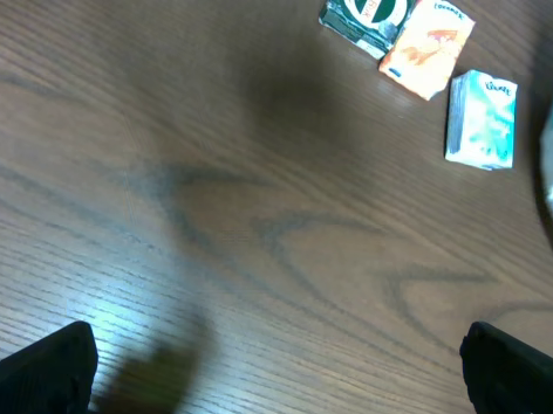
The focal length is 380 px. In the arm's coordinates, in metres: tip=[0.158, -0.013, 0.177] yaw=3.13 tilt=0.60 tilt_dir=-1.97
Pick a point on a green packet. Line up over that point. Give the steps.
Green packet: pixel (364, 19)
Spot straight below the gripper: (209, 281)
Gap right in the image ≈ 0.110 m
Gap up in the image ≈ 0.199 m
Image right, in the arm's axes = (cos(yaw), sin(yaw)) = (cos(3.13), sin(3.13)) = (-1.000, 0.012)
Image up, in the arm's axes = (-sin(yaw), cos(yaw)) = (-0.012, -1.000)
Move = gap right × image right + gap up × image up = 0.110 × (-1.000, 0.012) + 0.199 × (-0.012, -1.000) = (-0.112, -0.198) m
Target = tip + move = (0.158, -0.013) + (-0.112, -0.198) = (0.046, -0.211) m
Distance to move = √((-0.112)² + (-0.198)²) = 0.227 m
Lined up already (within 0.02 m)? 0.227 ≥ 0.02, so no
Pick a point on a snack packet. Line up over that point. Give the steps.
Snack packet: pixel (420, 60)
Spot straight below the gripper: (209, 281)
Gap right in the image ≈ 0.158 m
Gap up in the image ≈ 0.174 m
Image right, in the arm's axes = (cos(yaw), sin(yaw)) = (cos(3.13), sin(3.13)) = (-1.000, 0.012)
Image up, in the arm's axes = (-sin(yaw), cos(yaw)) = (-0.012, -1.000)
Move = gap right × image right + gap up × image up = 0.158 × (-1.000, 0.012) + 0.174 × (-0.012, -1.000) = (-0.160, -0.172) m
Target = tip + move = (0.158, -0.013) + (-0.160, -0.172) = (-0.002, -0.185) m
Distance to move = √((-0.160)² + (-0.172)²) = 0.235 m
Lined up already (within 0.02 m)? 0.235 ≥ 0.02, so no
